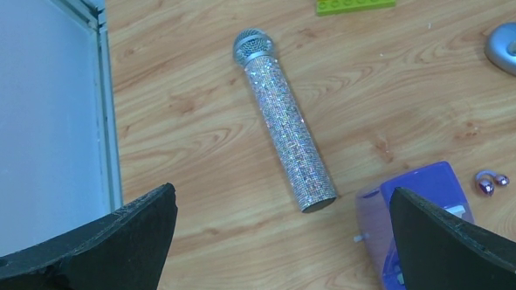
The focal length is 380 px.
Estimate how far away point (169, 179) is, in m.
0.47
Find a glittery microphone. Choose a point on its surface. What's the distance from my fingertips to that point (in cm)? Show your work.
Where the fingertips would meet: at (282, 194), depth ≈ 14.9 cm
Glittery microphone: at (306, 172), depth ≈ 38.6 cm
Forward = object depth − fingertip depth = 38.6 − 14.9 = 23.7 cm
Right of the fingertips ≈ 2.2 cm
Down from the fingertips ≈ 0.5 cm
Total distance = √(forward² + right² + down²) = √(23.7² + 2.2² + 0.5²) = 23.8 cm
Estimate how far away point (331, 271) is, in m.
0.38
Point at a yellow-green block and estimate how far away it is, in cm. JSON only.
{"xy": [378, 0], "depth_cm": 45.7}
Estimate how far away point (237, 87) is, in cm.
48.3
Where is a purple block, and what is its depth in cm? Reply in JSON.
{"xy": [432, 181], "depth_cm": 19.3}
